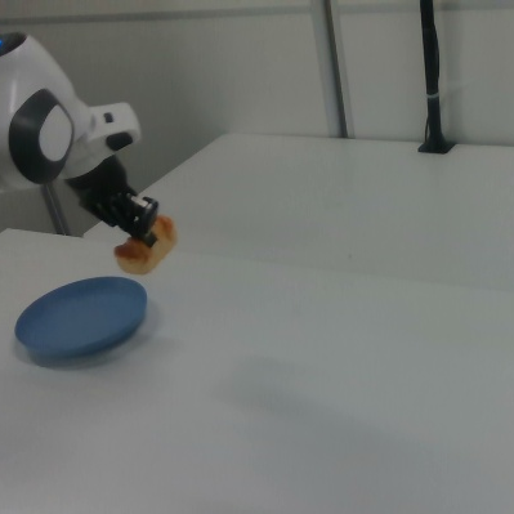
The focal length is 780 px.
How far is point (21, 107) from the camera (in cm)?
86.1
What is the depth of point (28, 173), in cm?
86.5
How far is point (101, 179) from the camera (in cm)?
101.8
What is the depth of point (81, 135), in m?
0.963
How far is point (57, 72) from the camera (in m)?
0.919
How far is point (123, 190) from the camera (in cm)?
105.0
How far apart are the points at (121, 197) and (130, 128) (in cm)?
10.9
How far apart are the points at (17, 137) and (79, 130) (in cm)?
12.1
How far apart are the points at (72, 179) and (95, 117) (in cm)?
8.7
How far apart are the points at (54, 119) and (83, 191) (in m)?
0.155
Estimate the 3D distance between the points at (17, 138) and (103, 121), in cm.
16.1
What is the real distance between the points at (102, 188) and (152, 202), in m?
0.071
